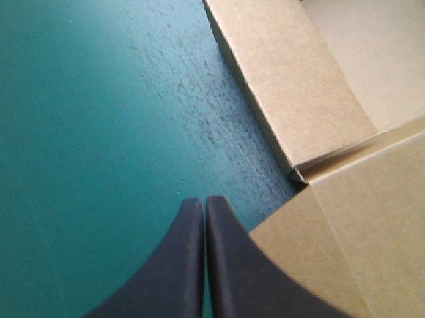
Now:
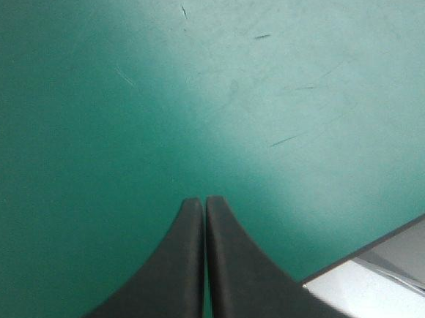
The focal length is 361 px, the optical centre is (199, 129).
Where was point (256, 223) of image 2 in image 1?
out of view
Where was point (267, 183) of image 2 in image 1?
out of view
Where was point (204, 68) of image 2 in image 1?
out of view
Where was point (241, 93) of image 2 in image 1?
out of view
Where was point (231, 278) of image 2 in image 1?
on the gripper
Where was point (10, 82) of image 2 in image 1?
out of view
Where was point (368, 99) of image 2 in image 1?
out of view
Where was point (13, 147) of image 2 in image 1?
out of view
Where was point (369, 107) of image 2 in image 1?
out of view
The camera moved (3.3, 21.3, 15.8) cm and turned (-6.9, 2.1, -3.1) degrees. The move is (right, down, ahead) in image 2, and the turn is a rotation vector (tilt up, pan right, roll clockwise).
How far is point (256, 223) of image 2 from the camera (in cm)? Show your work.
Same point in image 1: out of view, so can't triangulate
Depth ~ 20.2 cm
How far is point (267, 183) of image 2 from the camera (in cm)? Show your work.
Same point in image 1: out of view, so can't triangulate
Depth ~ 20.4 cm
